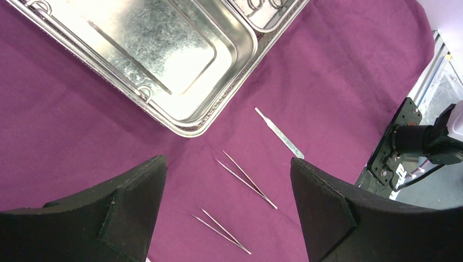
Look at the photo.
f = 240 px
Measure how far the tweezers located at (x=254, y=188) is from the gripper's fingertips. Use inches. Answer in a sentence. Distance from the claw tips to the tweezers located at (x=254, y=188) is estimated at 8.7 inches.
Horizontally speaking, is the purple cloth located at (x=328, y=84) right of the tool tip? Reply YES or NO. YES
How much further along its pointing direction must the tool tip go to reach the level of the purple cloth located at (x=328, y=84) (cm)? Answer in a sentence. Ignoring sideways offset, the purple cloth located at (x=328, y=84) is ahead of the fingertips along the tool axis by 25.6 centimetres.
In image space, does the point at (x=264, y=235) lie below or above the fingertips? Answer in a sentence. In the picture, the point at (x=264, y=235) is below the fingertips.
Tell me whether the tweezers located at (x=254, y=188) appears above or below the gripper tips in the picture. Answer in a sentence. The tweezers located at (x=254, y=188) appears below the gripper tips in the picture.
